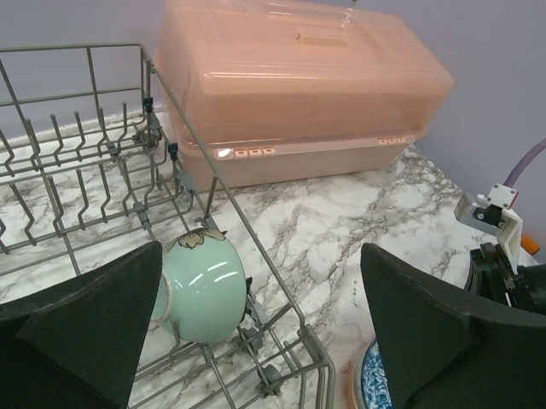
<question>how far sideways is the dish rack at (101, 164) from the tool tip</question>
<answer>left: 9in</answer>
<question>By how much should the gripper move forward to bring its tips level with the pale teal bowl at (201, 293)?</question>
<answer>approx. 2in</answer>
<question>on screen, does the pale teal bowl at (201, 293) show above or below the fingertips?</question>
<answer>below</answer>
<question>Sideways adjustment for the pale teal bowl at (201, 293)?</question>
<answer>left: 2in</answer>
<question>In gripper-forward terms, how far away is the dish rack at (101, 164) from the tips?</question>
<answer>approx. 10in</answer>
